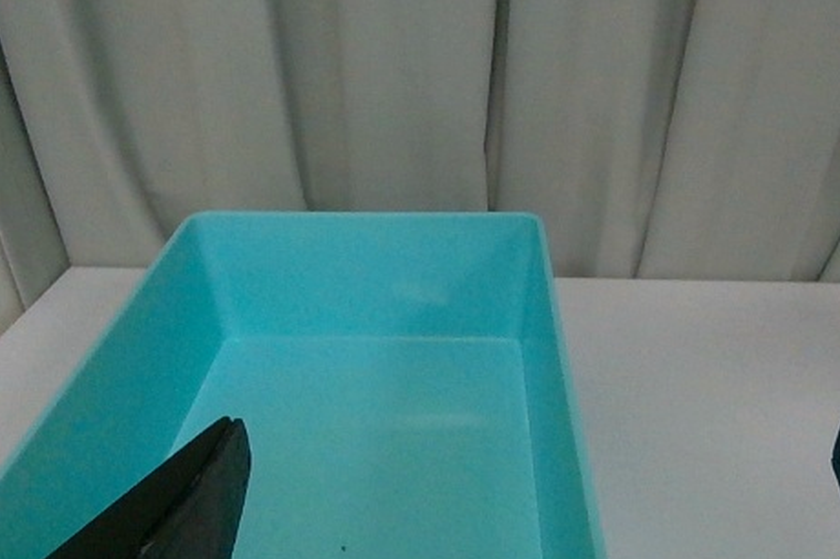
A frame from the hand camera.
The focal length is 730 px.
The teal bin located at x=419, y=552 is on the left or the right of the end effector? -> left
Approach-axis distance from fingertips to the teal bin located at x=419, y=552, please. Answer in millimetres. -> 174
